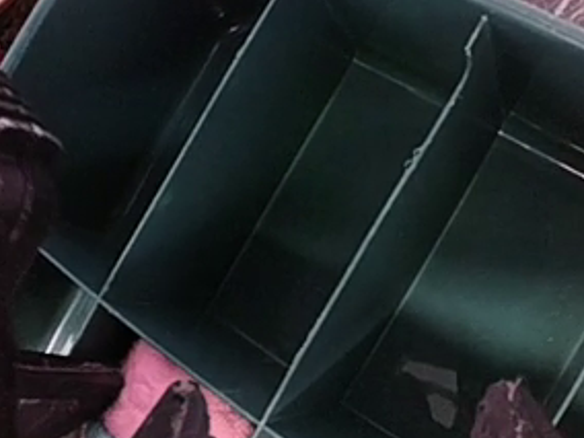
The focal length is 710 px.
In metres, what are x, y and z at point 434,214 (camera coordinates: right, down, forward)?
(0.043, -0.001, 0.209)

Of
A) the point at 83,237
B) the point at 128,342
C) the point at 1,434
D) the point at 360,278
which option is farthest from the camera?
the point at 83,237

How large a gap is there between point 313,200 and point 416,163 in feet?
0.27

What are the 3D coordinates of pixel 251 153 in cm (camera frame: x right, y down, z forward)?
(-1.3, -2.1, 22.4)

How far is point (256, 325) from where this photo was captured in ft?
0.82

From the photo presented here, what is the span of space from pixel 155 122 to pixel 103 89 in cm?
3.5

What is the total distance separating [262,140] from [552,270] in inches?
4.02

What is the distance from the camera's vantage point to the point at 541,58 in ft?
0.53

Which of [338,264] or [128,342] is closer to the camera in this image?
[128,342]

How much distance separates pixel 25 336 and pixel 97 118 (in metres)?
0.10

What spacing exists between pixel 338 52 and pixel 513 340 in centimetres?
11.3

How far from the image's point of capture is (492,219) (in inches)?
8.81

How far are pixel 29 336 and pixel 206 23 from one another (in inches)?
5.64

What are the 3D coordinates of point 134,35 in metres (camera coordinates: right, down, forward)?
(-0.055, -0.062, 0.233)

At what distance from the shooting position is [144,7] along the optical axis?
0.751ft

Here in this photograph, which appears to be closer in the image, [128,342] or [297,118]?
[128,342]

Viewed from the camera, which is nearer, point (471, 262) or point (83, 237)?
point (471, 262)

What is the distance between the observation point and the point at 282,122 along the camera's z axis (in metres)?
0.23

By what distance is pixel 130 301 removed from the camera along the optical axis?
20.7 cm

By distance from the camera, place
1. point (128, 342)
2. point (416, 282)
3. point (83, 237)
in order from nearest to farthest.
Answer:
point (128, 342)
point (416, 282)
point (83, 237)

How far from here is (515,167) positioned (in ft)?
0.73

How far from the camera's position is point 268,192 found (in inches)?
9.74

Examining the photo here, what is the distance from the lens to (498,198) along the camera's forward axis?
8.81 inches
